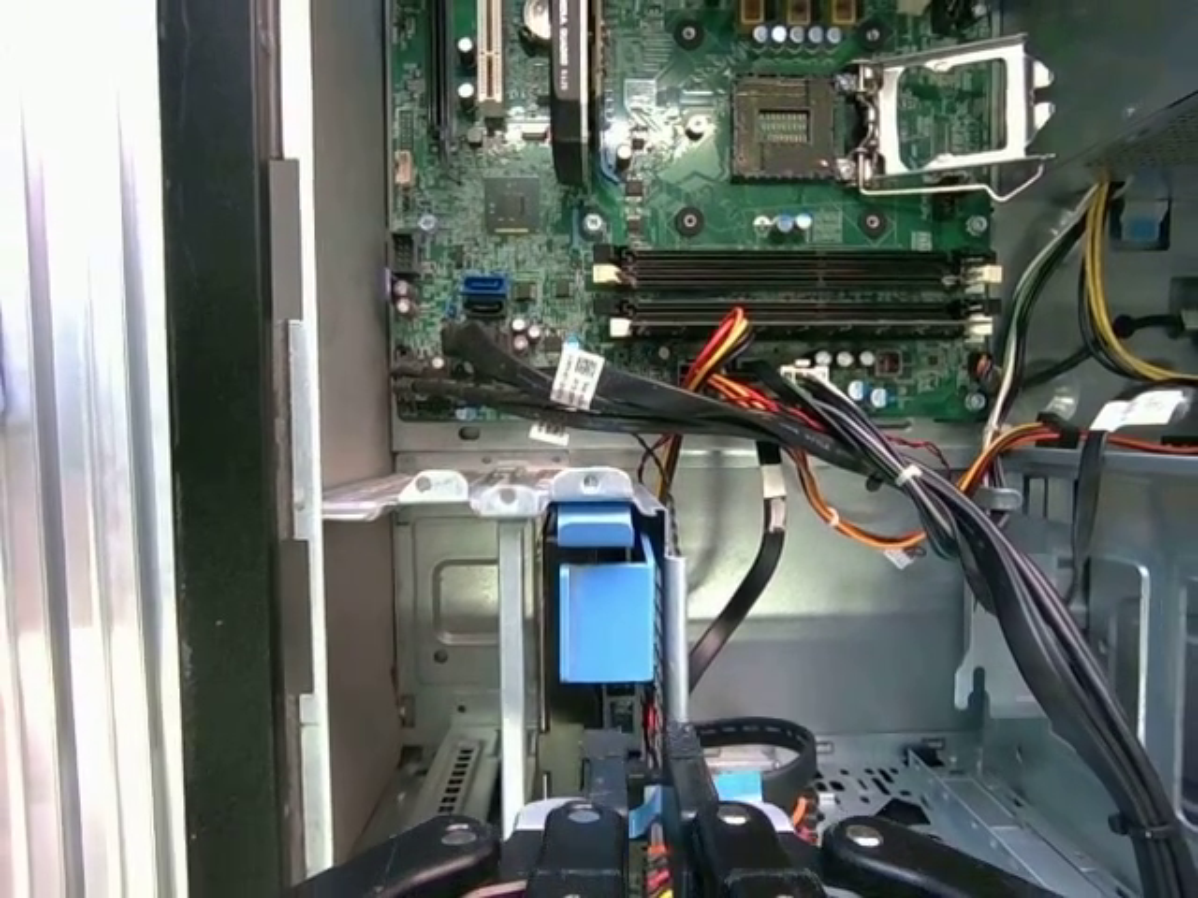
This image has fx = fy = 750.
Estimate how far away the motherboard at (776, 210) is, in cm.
30.4
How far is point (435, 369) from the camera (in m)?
0.263
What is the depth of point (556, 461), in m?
0.310
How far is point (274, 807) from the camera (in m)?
0.147
